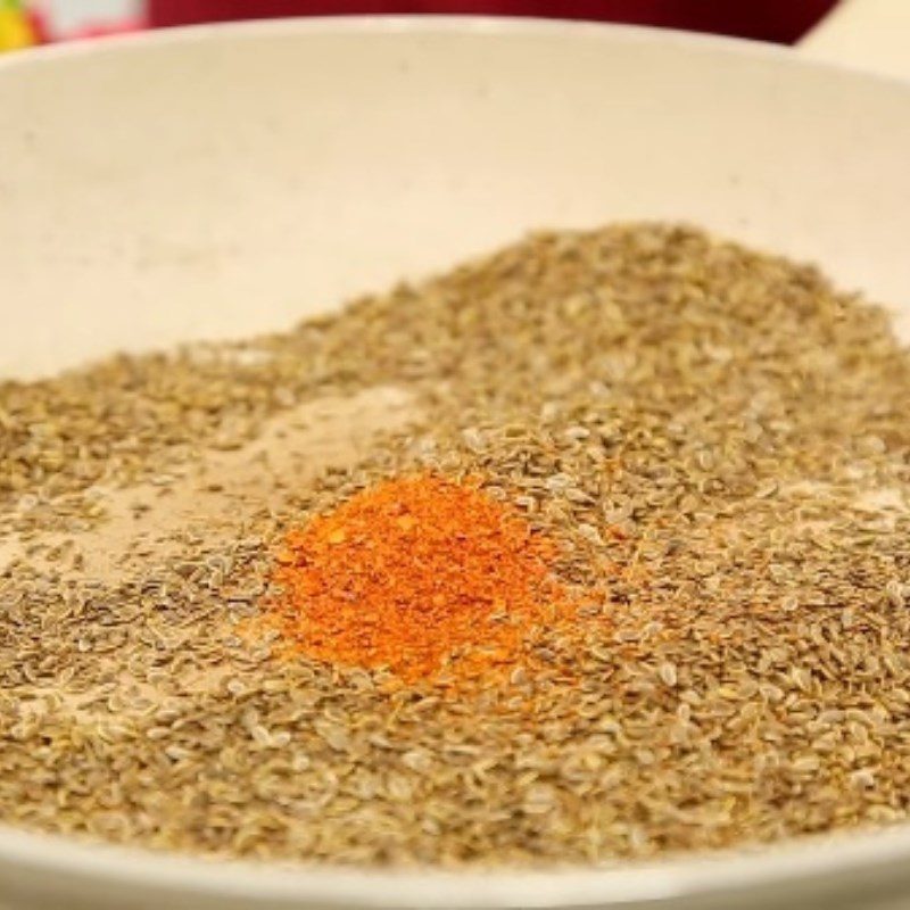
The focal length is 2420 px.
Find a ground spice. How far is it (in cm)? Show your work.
Location: (415, 580)
Opposite edges: (279, 585), (552, 576)
Span in pixels = √((552 - 279)² + (585 - 576)²) = 273 px
Physical span ≈ 4.8 cm
Distance from the camera = focal length · physical span / span in pixels = 2420 · 4.8 / 273 = 42.5 cm
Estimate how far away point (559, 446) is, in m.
0.470
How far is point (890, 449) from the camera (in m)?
0.485
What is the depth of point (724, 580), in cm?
43.3
